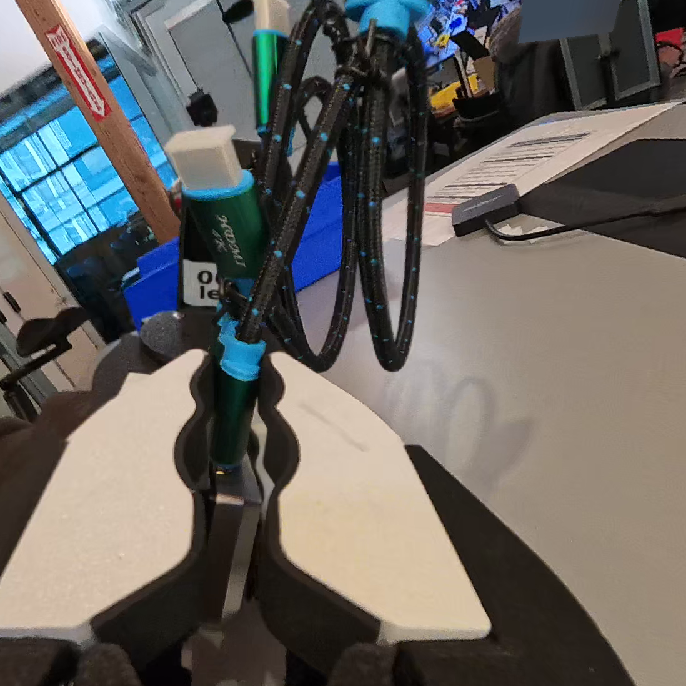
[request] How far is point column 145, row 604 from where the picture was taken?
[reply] 60 millimetres.
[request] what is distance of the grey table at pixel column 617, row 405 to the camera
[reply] 258 millimetres.
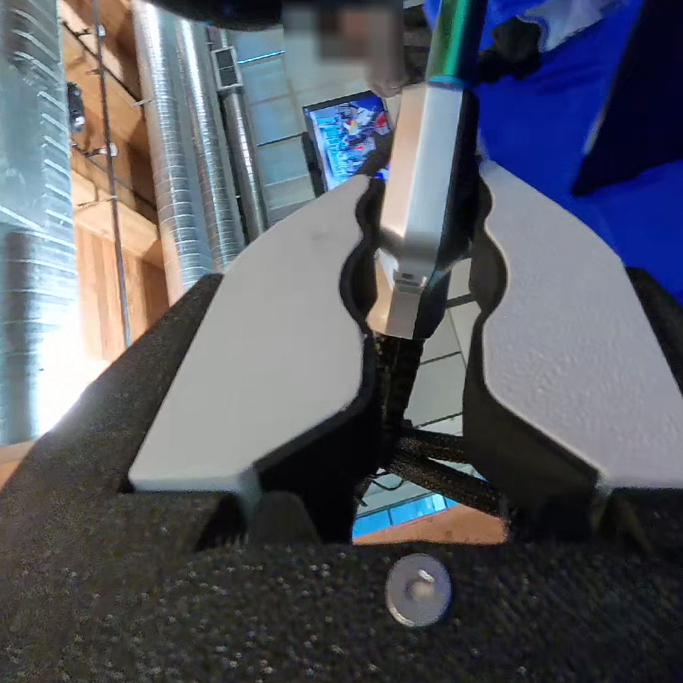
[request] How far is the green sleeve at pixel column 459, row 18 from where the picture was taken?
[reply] 98 millimetres.
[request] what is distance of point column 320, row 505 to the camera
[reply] 82 millimetres.
